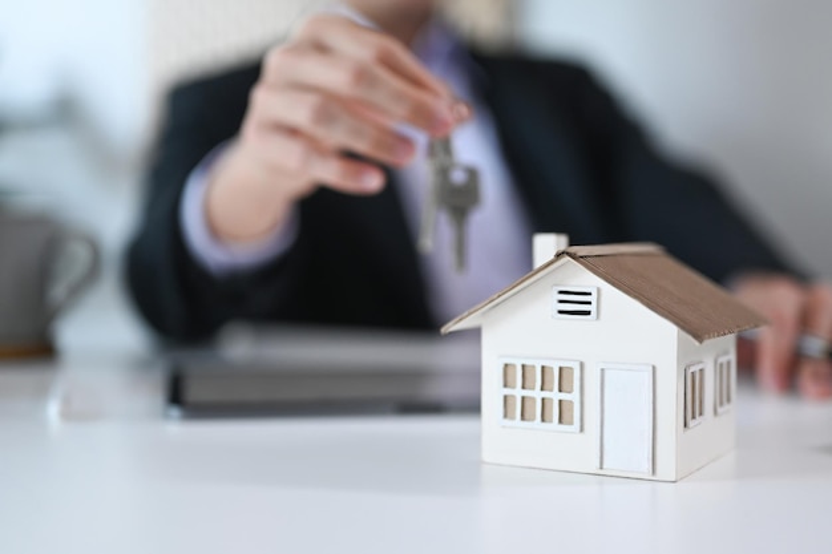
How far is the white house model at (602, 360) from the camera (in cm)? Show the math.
Edges: (444, 326), (763, 324)
Physical span ≈ 14.8 cm
Apparent span = √((763 − 444)² + (326 − 324)²) = 319 px
Focal length ≈ 920 px
Depth = focal length × physical span ÷ apparent span = 920 × 14.8 ÷ 319 = 42.7 cm
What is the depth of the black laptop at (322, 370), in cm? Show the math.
Edges: (169, 370), (479, 370)
Physical span ≈ 23.9 cm
Apparent span = 479 − 169 = 310 px
Depth = focal length × physical span ÷ apparent span = 920 × 23.9 ÷ 310 = 70.9 cm
